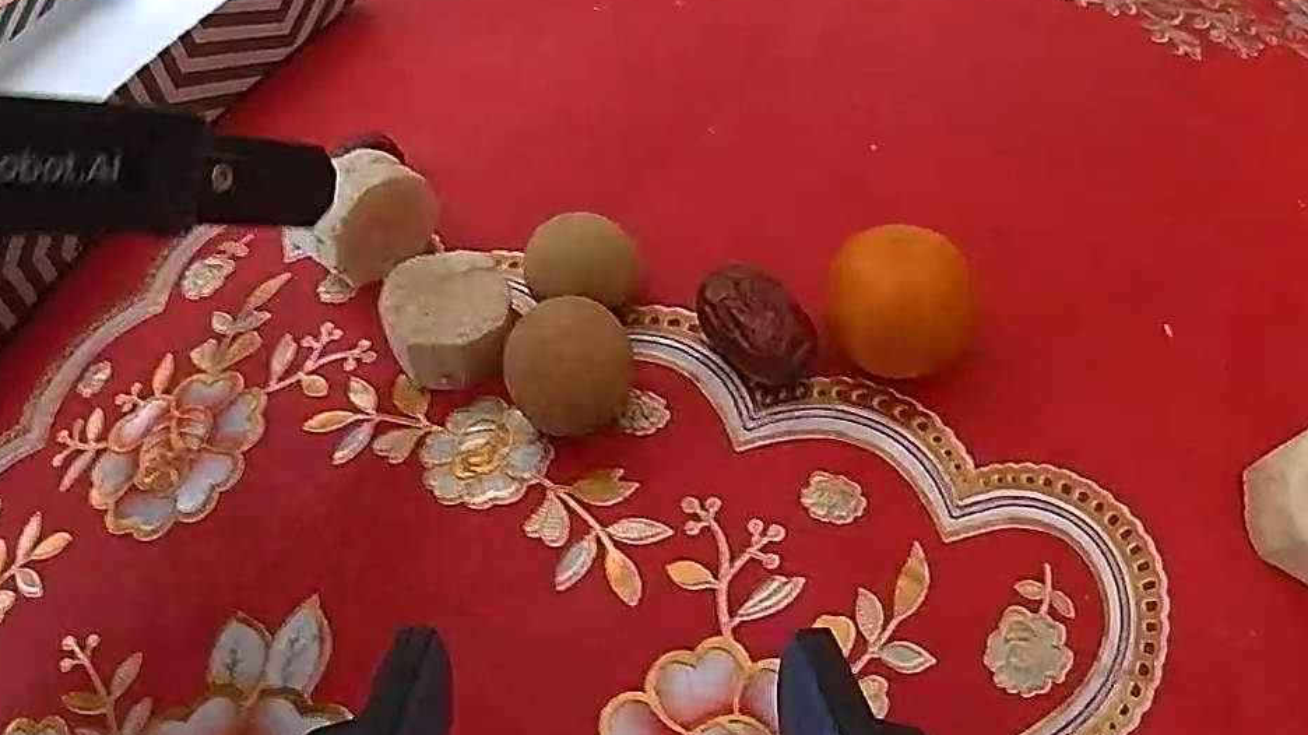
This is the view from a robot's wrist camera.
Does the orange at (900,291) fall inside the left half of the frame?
no
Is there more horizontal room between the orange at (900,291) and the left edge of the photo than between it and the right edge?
yes
